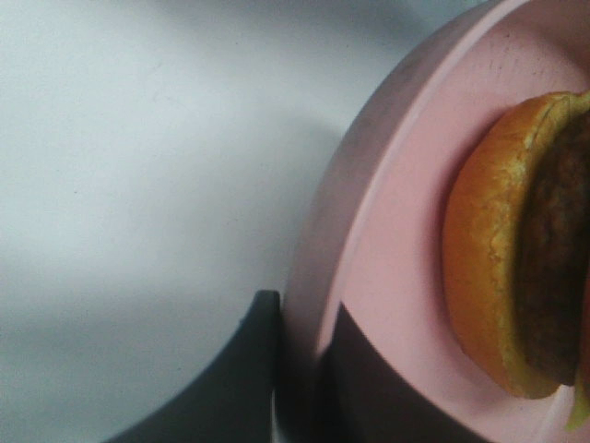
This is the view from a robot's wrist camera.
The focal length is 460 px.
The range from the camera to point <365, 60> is 29cm.
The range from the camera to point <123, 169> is 20cm.
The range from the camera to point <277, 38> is 25cm.
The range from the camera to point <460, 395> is 16cm.
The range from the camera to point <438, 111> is 13cm.
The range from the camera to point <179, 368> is 23cm.
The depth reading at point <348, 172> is 10cm.
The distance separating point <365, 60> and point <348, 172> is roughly 21cm.
